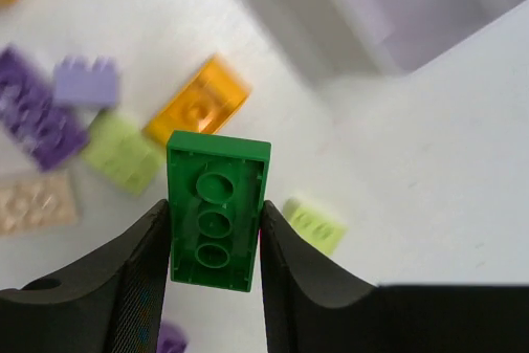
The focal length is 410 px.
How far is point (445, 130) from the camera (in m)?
0.29
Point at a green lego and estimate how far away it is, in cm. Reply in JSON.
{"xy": [217, 212], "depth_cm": 13.9}
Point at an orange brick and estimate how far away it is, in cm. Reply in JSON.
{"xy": [199, 101], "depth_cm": 24.0}
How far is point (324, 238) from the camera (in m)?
0.27
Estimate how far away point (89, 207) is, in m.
0.26
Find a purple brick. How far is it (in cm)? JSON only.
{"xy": [24, 108], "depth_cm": 22.2}
